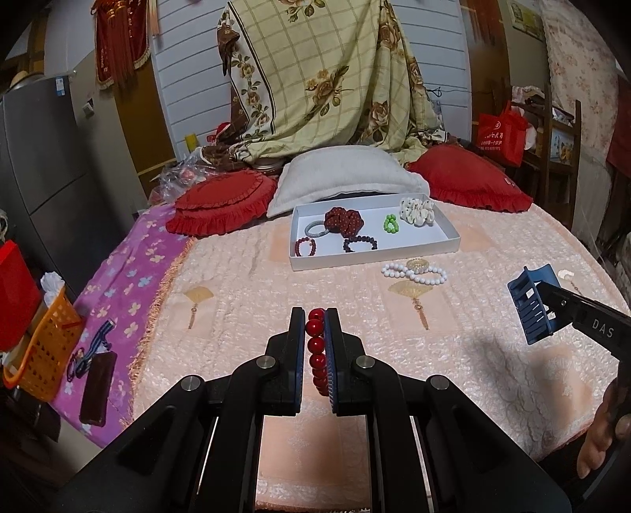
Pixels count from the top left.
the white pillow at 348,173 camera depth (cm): 59
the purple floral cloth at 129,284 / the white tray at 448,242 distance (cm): 75
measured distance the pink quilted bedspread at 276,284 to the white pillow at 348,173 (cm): 34
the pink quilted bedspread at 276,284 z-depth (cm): 43
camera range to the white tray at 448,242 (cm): 41
